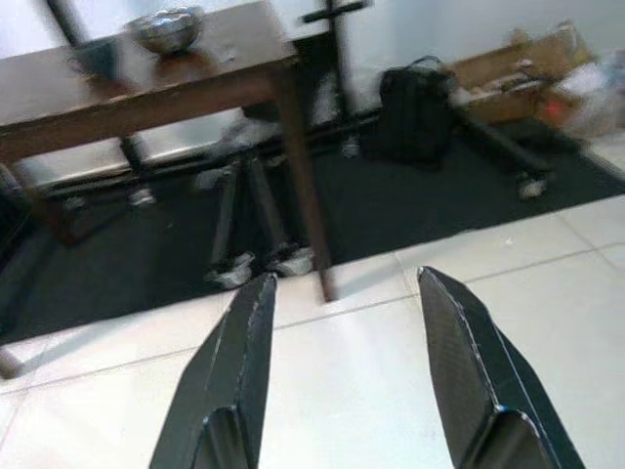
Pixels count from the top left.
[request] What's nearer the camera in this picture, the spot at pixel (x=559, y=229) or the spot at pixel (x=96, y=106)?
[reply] spot at pixel (x=96, y=106)
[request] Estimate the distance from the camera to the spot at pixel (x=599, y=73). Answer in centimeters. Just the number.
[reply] 136.4
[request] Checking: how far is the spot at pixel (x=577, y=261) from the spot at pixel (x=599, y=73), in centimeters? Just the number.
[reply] 77.6
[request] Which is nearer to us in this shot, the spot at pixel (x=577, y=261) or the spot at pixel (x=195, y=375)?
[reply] spot at pixel (x=195, y=375)
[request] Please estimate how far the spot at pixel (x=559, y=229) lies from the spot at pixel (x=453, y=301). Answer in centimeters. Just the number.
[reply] 121.9
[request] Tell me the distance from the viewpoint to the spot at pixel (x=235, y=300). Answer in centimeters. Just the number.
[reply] 9.6
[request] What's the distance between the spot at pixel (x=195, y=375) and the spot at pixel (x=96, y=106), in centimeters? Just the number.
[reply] 74.6
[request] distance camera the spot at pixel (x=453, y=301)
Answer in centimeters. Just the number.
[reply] 8.8
